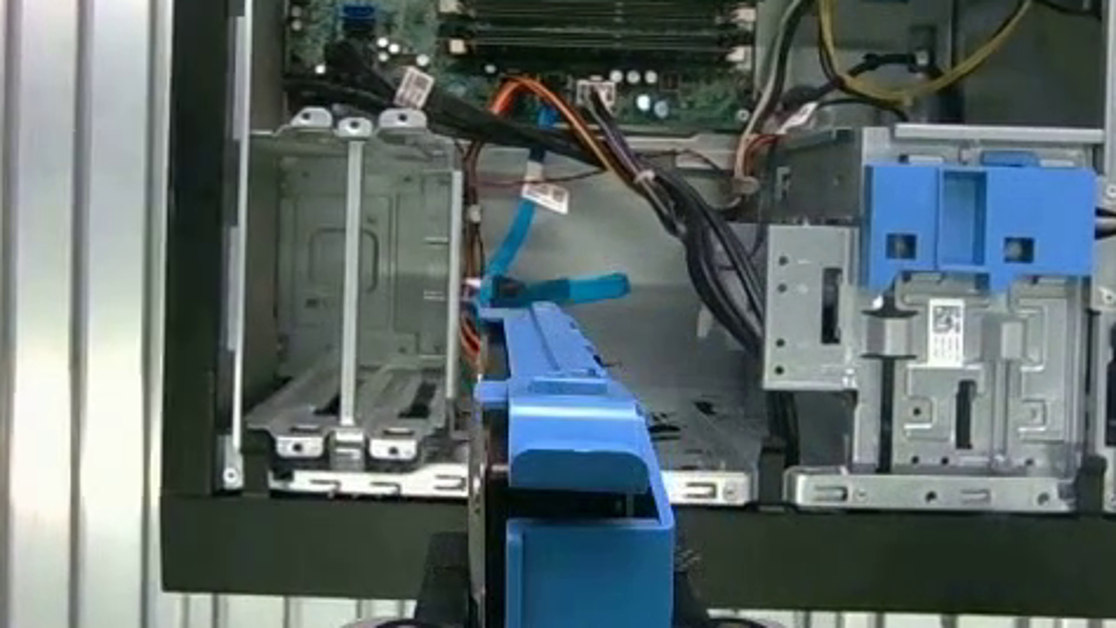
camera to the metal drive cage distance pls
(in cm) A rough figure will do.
That's 34 centimeters.

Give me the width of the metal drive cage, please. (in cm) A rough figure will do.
About 12 centimeters across.

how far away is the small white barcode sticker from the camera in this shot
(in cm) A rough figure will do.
Its depth is about 34 centimeters.

